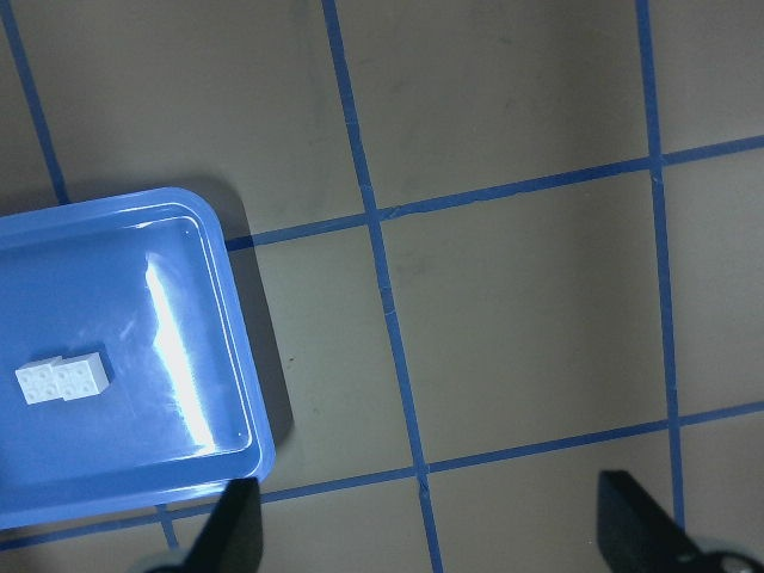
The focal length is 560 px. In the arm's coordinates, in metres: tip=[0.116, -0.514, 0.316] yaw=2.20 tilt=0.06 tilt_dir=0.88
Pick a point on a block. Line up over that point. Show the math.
Block: pixel (36, 376)
Going straight down, the gripper lands at: (393, 291)
Offset right in the picture ≈ -0.304 m
Offset up in the picture ≈ -0.062 m
Picture right, in the arm's axes = (cos(yaw), sin(yaw)) = (cos(2.20), sin(2.20)) = (-0.589, 0.808)
Picture up, in the arm's axes = (-sin(yaw), cos(yaw)) = (-0.808, -0.589)
Move = offset right · picture right + offset up · picture up = -0.304 · (-0.589, 0.808) + (-0.062) · (-0.808, -0.589) = (0.229, -0.209) m
New position = tip + move = (0.116, -0.514) + (0.229, -0.209) = (0.345, -0.723) m
Distance to move = √(0.229² + (-0.209)²) = 0.310 m
Lined up before moving (within 0.02 m)? 0.310 ≥ 0.02, so no
